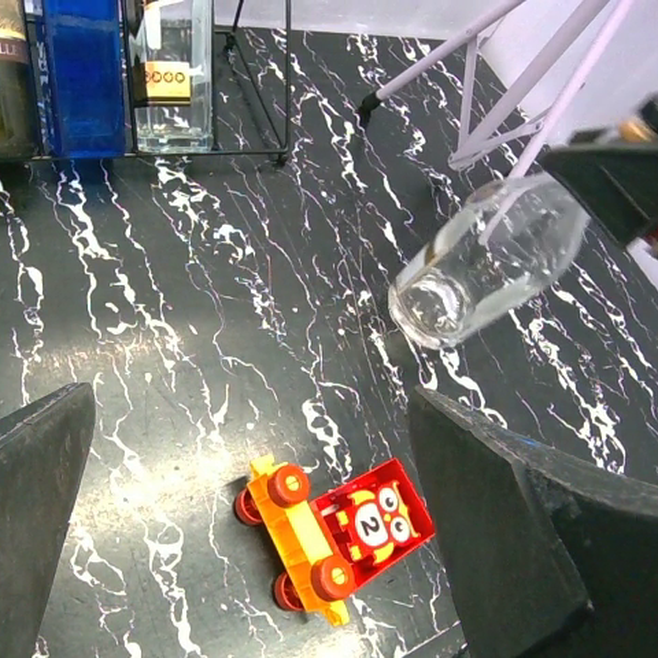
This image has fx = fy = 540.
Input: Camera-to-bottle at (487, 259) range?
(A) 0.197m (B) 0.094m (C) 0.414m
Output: (C) 0.414m
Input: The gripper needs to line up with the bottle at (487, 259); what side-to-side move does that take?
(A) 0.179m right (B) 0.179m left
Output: (A) 0.179m right
